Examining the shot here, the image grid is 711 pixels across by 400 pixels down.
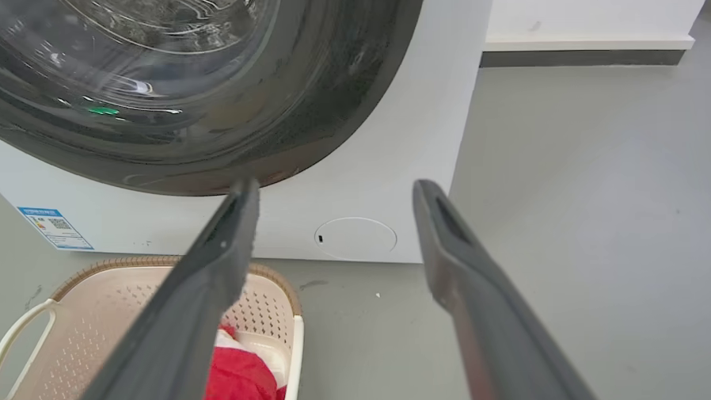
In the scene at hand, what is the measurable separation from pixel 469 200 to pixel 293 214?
0.349 metres

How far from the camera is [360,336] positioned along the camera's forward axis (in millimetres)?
564

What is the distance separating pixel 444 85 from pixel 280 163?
172mm

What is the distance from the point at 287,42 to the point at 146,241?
0.433m

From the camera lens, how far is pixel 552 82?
0.929m

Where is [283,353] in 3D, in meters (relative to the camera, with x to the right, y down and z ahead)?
(-0.093, 0.195, 0.507)

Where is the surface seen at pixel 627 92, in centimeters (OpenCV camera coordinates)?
(61.5, -24.5, 89.5)

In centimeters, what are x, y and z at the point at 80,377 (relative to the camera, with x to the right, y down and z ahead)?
(-34.3, 22.2, 47.1)

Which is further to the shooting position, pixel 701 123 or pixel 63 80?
pixel 701 123

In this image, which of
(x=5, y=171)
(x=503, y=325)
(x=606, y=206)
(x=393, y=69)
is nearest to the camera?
(x=503, y=325)

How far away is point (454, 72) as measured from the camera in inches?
13.58

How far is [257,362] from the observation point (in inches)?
18.80

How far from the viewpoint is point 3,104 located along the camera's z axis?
0.350 metres

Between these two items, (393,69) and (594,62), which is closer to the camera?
(393,69)

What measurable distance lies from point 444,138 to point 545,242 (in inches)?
13.87

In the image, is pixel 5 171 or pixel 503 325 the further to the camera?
pixel 5 171

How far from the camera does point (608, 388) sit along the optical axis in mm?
518

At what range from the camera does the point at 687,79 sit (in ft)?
3.014

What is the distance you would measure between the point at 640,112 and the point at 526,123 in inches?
9.74

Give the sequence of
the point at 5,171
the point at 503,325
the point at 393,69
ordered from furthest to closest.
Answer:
the point at 5,171 → the point at 393,69 → the point at 503,325

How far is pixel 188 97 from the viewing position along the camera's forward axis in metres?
0.367

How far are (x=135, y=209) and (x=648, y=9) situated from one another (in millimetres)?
1087

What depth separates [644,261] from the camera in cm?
63.0
